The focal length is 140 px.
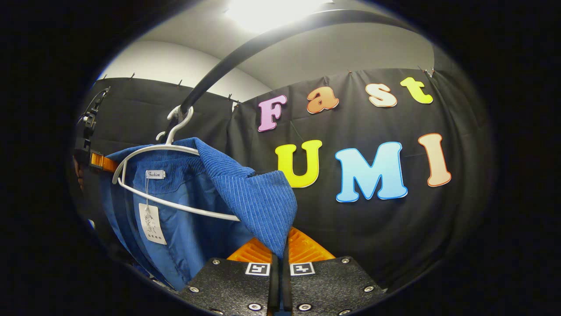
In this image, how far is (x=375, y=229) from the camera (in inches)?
19.13

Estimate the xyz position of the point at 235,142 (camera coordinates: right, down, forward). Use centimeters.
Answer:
(-40.4, -18.2, 115.9)

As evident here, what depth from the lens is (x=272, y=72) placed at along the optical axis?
216.9 centimetres

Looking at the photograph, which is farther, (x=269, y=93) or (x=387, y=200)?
(x=269, y=93)

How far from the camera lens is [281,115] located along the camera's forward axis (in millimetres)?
1003

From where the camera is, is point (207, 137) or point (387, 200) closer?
point (387, 200)

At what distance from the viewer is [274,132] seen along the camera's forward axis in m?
1.009

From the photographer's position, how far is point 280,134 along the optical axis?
3.191ft

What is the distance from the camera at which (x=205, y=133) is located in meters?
1.142

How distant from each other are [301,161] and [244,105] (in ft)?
2.893

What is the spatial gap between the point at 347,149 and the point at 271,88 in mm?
2721

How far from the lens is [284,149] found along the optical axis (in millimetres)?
924

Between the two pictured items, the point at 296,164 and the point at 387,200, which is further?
the point at 296,164

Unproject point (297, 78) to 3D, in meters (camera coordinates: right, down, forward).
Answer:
(0.307, -1.852, 2.306)

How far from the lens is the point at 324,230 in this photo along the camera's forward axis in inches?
24.74

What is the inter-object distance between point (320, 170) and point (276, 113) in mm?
600

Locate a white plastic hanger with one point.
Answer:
[183,205]

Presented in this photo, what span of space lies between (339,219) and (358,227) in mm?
118
